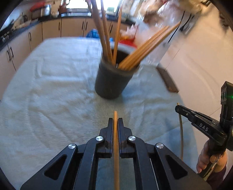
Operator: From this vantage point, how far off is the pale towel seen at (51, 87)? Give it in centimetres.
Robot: 19 centimetres
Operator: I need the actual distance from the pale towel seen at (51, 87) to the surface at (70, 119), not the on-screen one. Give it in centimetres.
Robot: 10 centimetres
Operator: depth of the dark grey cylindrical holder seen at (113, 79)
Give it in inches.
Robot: 7 inches
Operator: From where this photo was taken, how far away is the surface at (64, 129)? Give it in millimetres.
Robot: 147 millimetres
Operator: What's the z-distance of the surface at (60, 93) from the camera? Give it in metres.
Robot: 0.19 metres
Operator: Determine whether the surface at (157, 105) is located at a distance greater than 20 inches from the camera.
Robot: no
